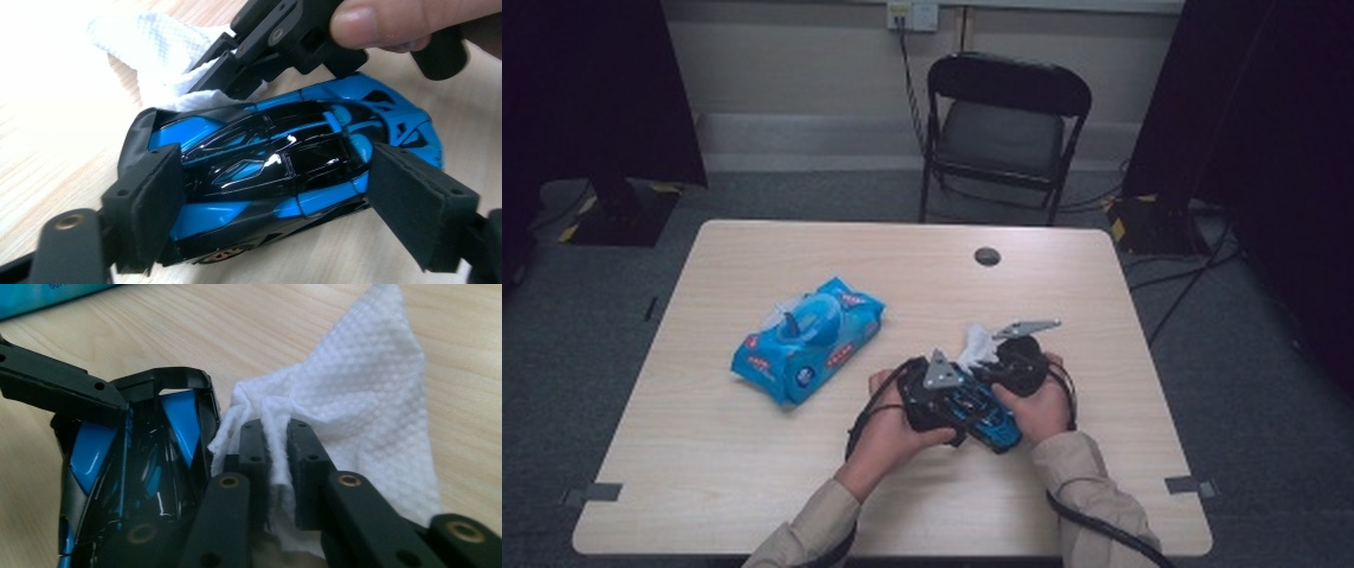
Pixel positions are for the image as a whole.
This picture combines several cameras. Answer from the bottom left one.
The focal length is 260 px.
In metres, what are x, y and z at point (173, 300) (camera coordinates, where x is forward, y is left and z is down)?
(0.182, 0.054, -0.090)

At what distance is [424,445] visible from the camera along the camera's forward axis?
87mm

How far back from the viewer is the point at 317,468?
68 mm

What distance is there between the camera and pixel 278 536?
3.42 inches

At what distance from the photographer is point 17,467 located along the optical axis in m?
0.138

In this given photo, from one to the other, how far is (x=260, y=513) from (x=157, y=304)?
0.561 ft

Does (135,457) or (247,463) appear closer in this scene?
(247,463)

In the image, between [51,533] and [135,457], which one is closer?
[135,457]

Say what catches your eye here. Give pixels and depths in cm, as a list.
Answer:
- white wipe [355, 395]: 9.4 cm

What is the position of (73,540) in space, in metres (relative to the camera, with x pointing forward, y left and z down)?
(0.083, 0.058, 0.037)

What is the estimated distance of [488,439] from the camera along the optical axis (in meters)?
0.103

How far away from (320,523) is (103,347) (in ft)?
0.574

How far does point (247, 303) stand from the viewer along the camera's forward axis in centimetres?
16.6

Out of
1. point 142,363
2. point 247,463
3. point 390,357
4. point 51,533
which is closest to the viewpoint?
point 247,463

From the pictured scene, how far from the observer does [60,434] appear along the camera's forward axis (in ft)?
0.344

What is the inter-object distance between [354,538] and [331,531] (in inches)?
0.58

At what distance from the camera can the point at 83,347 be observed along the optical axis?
17.6cm
